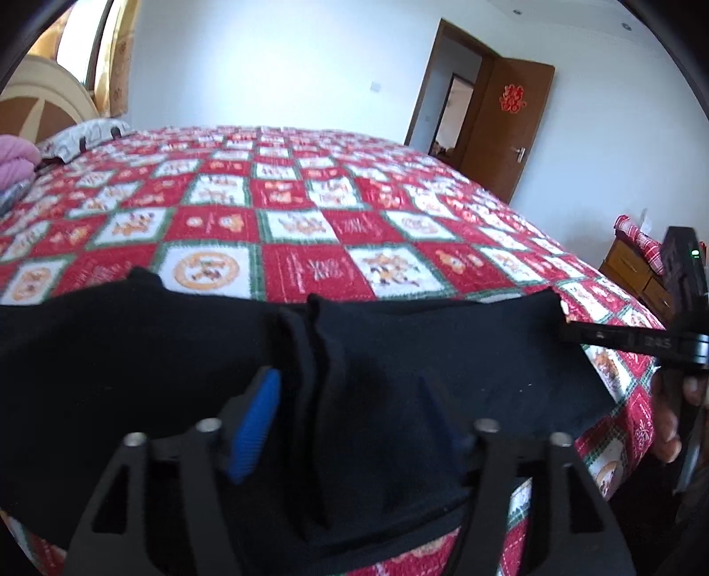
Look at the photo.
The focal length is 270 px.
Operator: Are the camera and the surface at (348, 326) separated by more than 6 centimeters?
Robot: yes
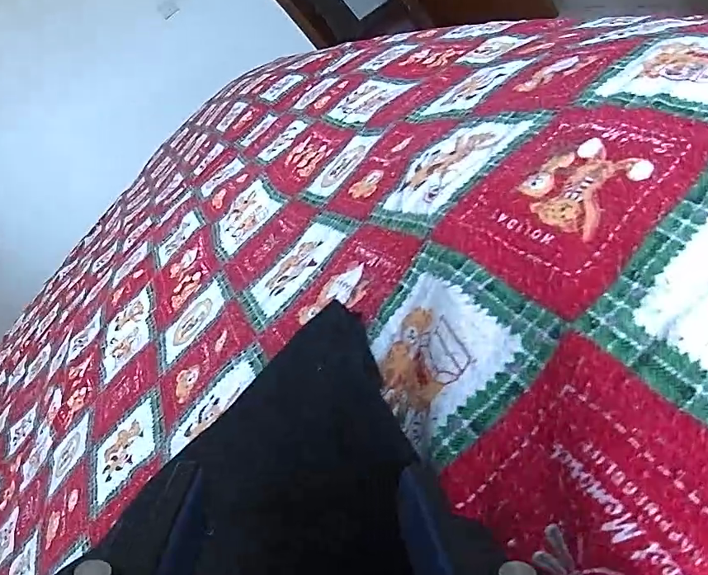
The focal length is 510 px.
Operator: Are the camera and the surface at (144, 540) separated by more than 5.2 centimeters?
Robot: yes
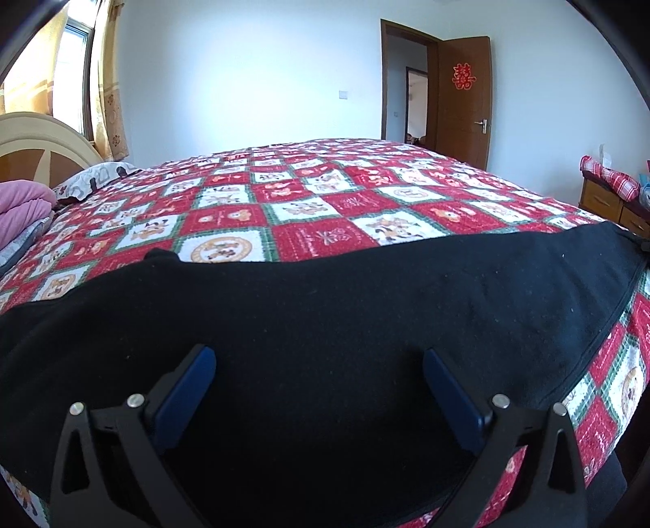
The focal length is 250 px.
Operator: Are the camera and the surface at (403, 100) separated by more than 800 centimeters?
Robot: no
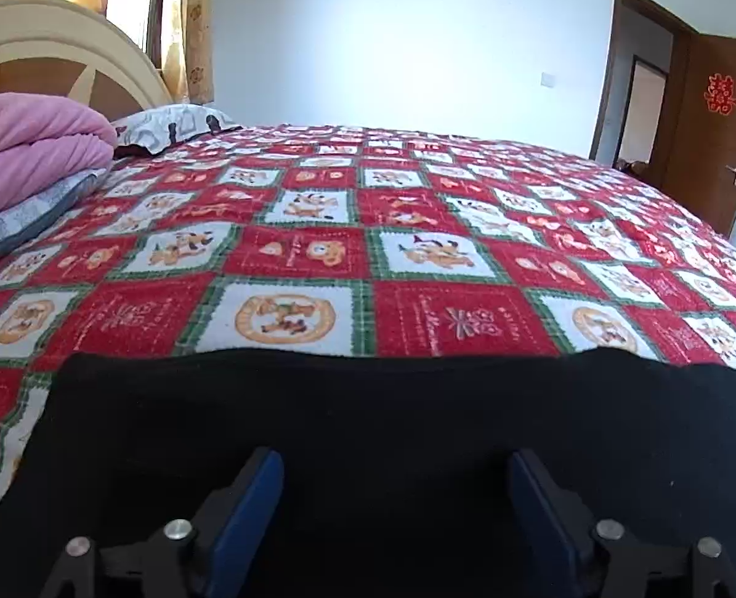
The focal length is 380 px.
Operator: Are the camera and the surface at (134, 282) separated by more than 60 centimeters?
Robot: no
